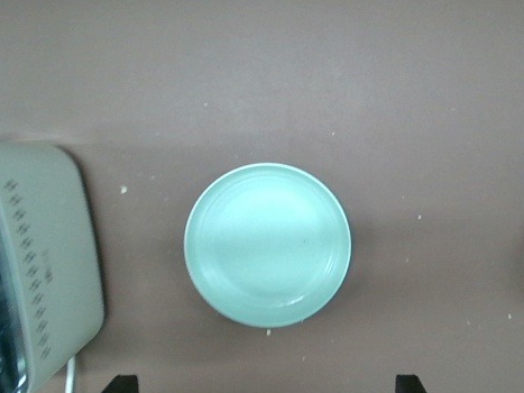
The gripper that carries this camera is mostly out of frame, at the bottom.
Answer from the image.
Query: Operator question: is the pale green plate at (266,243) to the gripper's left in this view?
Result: yes
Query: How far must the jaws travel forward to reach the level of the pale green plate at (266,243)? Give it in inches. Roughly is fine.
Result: 15 in
